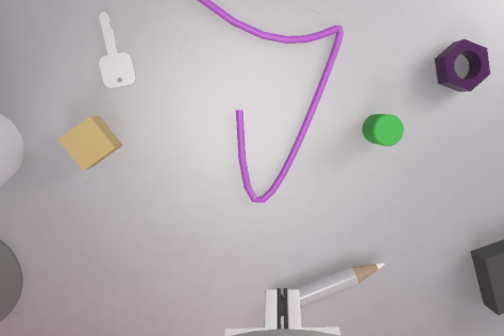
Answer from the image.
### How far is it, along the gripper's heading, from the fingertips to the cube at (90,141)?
21.7 cm

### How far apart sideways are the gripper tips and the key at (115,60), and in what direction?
13.3 cm left

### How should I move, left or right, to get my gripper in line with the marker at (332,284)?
right

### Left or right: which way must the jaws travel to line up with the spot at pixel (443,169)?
right

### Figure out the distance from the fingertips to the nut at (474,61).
33.9 cm

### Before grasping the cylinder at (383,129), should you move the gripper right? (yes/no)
yes

